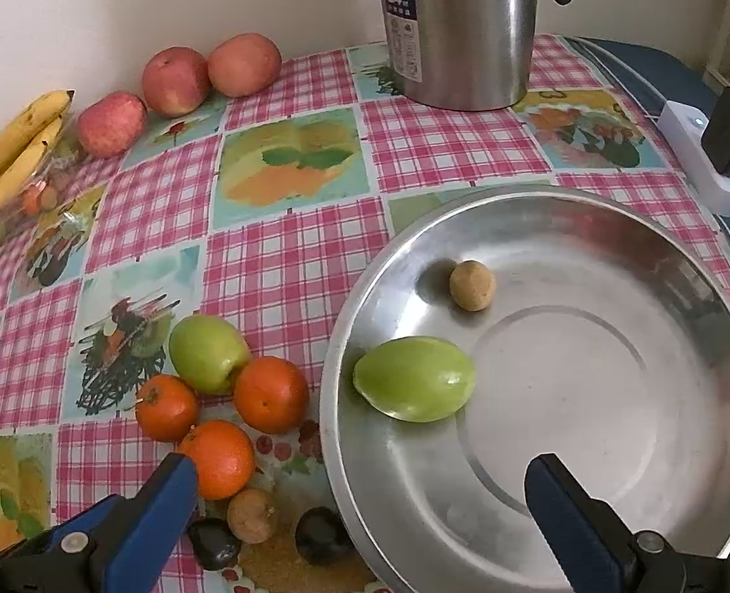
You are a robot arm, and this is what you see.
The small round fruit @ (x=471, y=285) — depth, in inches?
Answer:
It's about 7.9 inches away.
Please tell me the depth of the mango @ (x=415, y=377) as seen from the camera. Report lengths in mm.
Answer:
Estimated at 164 millimeters.
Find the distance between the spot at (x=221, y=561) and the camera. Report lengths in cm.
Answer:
15.0 centimeters from the camera.
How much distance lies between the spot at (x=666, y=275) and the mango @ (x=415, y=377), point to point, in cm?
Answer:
I get 16.6 centimeters.
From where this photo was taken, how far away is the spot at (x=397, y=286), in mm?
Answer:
Maybe 204 millimeters.
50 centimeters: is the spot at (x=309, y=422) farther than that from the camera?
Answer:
No
